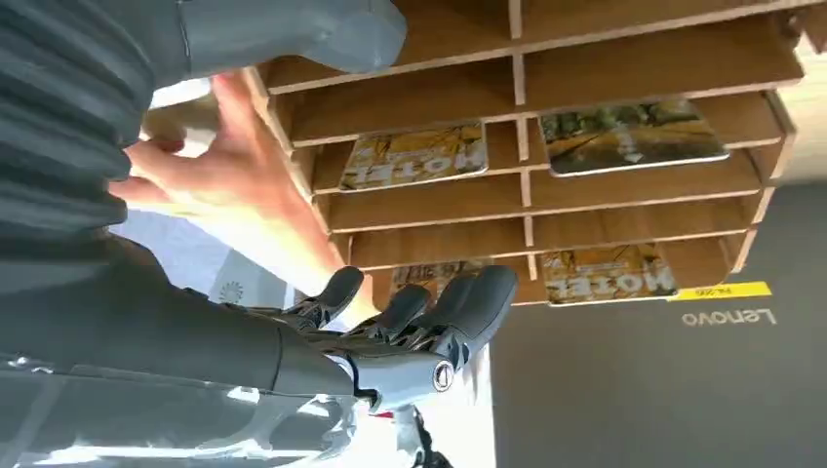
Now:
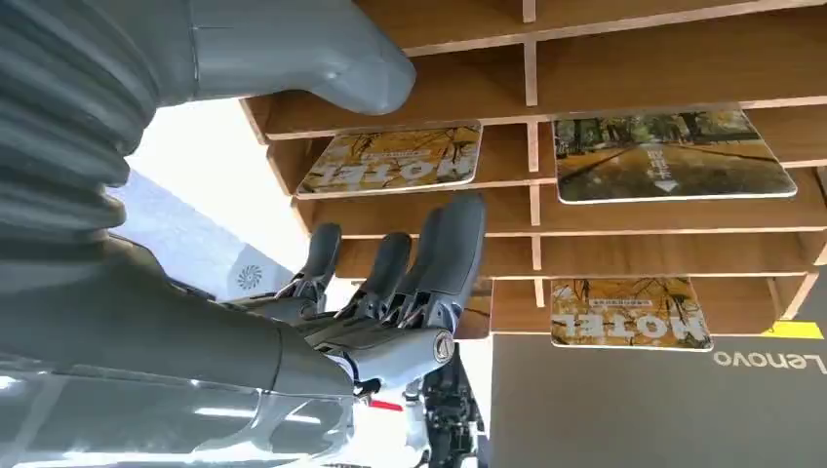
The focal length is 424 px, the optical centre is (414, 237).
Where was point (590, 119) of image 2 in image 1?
[569, 113]
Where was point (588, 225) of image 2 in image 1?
[571, 203]
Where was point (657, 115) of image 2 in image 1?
[621, 106]
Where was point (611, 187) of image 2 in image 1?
[592, 162]
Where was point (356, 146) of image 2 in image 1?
[378, 148]
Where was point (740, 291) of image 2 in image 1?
[698, 252]
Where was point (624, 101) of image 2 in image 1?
[594, 97]
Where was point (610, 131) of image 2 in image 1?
[586, 121]
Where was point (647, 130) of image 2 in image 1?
[614, 118]
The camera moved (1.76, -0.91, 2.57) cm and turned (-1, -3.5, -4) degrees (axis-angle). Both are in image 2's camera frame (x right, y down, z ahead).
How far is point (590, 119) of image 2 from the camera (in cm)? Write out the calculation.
In image 1: (569, 113)
Lens distortion: small
Without the rotation = (569, 113) rotated by (1, 3.5, 4) degrees = (609, 114)
Disparity in x = 609 − 590 = 19 px
Pixels from centre = 609 − 414 = 195 px
Depth = (focal length × move right − pixels from centre × move ahead) / disparity = (424 × 1.76 − 195 × 2.57) / 19 = (746.24 − 501.15) / 19 = 245.09 / 19 = 12.9 cm
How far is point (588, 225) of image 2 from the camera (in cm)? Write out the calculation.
In image 1: (571, 203)
Lens distortion: small
Without the rotation = (571, 203) rotated by (1, 3.5, 4) degrees = (604, 207)
Disparity in y = 207 − 225 = -18 px
Pixels from centre = 207 − 237 = -30 px
Depth = (focal length × move down − pixels from centre × move ahead) / disparity = (424 × (-0.91) − (-30) × 2.57) / (-18) = (-385.84 − (-77.1)) / (-18) = -308.74 / (-18) = 17.2 cm
